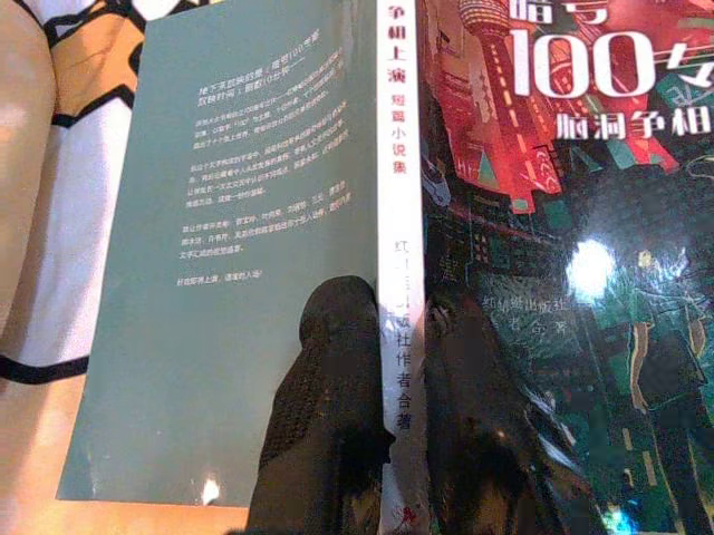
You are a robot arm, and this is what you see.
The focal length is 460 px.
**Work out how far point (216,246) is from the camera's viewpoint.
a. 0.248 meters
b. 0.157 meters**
b

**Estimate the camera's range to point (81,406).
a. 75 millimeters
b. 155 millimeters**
b

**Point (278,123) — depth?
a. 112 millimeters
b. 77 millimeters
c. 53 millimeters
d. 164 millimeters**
d

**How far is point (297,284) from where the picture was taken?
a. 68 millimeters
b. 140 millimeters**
b

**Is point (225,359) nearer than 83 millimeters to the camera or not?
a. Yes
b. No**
b

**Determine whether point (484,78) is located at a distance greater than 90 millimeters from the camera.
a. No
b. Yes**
b

